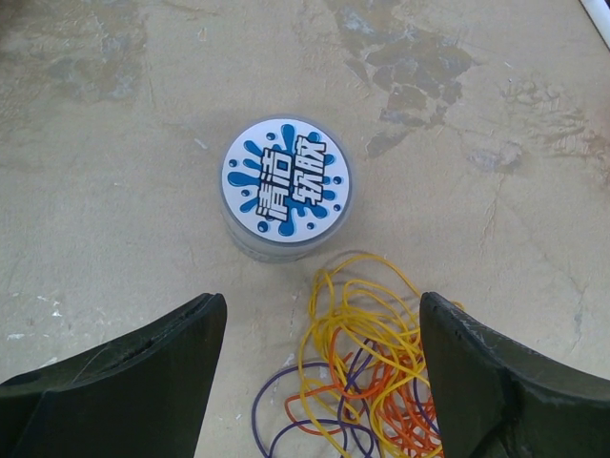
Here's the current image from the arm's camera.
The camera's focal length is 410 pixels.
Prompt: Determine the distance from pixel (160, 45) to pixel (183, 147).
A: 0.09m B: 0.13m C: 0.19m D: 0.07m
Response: D

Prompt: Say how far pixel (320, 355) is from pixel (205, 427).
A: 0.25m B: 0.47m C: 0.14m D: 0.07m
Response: D

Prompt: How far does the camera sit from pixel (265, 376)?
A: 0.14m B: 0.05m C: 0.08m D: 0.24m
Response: D

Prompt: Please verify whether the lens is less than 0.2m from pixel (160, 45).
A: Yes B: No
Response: B

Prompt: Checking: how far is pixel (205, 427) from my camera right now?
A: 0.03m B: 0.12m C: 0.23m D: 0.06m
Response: C

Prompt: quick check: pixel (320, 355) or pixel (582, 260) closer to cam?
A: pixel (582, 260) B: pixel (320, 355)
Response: B

